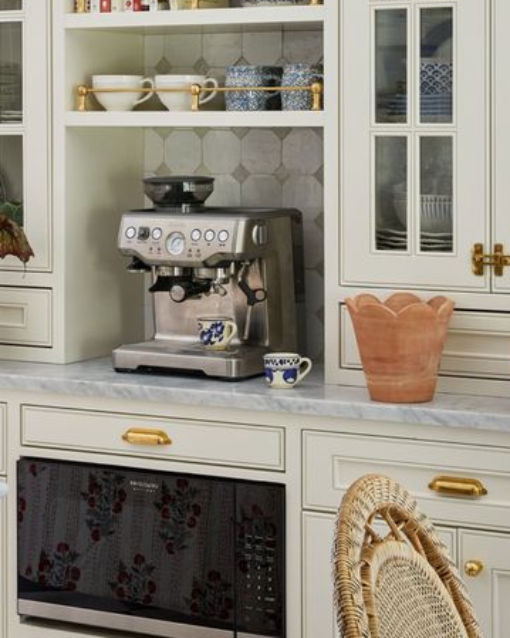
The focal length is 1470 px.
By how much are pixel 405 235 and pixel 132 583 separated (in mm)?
992

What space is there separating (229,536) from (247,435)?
228 millimetres

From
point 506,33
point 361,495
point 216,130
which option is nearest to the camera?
point 361,495

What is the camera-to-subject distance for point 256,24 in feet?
11.5

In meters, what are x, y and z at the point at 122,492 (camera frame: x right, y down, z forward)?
(-0.30, 0.39, 3.35)

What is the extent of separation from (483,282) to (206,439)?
0.69m

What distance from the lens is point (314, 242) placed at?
147 inches

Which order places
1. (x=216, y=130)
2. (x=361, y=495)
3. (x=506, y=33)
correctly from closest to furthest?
(x=361, y=495)
(x=506, y=33)
(x=216, y=130)

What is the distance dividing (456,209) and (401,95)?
277 millimetres

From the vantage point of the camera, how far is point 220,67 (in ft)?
12.5

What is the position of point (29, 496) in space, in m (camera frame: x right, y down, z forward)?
(-0.53, 0.41, 3.46)

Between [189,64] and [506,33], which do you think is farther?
[189,64]

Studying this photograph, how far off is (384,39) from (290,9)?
9.6 inches

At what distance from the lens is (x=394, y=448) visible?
3075 mm

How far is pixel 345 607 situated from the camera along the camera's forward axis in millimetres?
1691

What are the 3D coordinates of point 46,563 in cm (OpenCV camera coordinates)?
(-49, 57, 345)

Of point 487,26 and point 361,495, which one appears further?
point 487,26

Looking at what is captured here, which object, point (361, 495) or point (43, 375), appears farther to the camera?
point (43, 375)

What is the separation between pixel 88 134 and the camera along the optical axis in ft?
12.0

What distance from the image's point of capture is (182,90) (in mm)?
3516

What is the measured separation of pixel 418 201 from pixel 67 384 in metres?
0.89

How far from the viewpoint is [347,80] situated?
10.6 feet

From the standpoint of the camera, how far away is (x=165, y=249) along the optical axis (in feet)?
11.2
